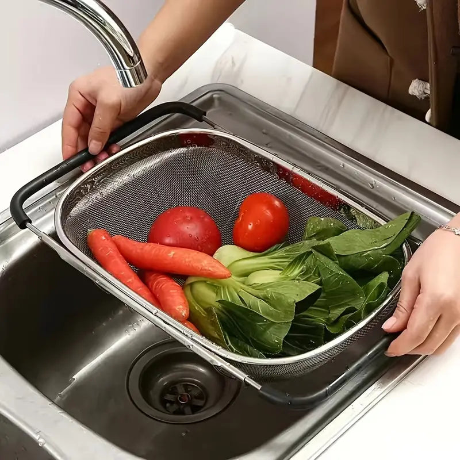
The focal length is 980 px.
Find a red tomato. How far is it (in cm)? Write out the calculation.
Location: (186, 230)
Endpoints: (152, 224), (220, 236)
Apparent size = sqrt((220 - 152)^2 + (236 - 224)^2) = 69 px
True size: about 7.8 cm
Distance = focal length * true size / apparent size = 980 * 7.8 / 69 = 110.8 cm
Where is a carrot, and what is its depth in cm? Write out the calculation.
Location: (169, 259)
Endpoints: (117, 246), (230, 273)
Apparent size = sqrt((230 - 117)^2 + (273 - 246)^2) = 116 px
True size: about 12.7 cm
Distance = focal length * true size / apparent size = 980 * 12.7 / 116 = 107.3 cm
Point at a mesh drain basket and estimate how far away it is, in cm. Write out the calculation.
Location: (212, 192)
Endpoints: (80, 154), (387, 341)
Apparent size = sqrt((387 - 80)^2 + (341 - 154)^2) = 359 px
True size: about 41.6 cm
Distance = focal length * true size / apparent size = 980 * 41.6 / 359 = 113.6 cm
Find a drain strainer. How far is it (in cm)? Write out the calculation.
Location: (178, 384)
Endpoints: (129, 373), (232, 399)
Apparent size = sqrt((232 - 129)^2 + (399 - 373)^2) = 106 px
True size: about 12.8 cm
Distance = focal length * true size / apparent size = 980 * 12.8 / 106 = 118.3 cm
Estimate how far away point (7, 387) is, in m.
0.981
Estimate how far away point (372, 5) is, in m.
1.186
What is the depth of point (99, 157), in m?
1.144
